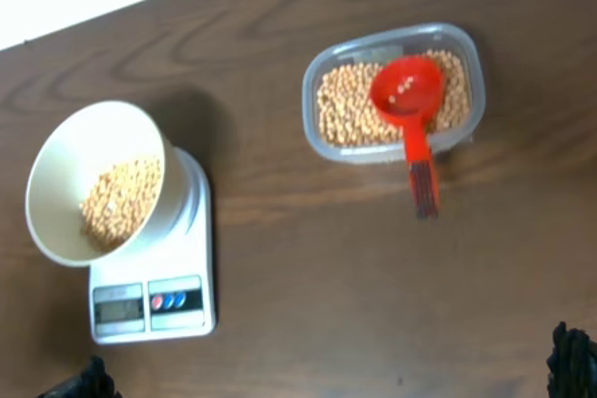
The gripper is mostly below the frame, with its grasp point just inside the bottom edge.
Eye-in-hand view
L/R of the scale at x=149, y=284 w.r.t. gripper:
Left.
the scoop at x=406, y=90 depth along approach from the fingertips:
35.3 cm.
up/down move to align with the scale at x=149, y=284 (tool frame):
18.2 cm down.
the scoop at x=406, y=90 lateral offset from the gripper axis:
8.1 cm to the right.
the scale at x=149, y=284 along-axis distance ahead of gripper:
33.4 cm.
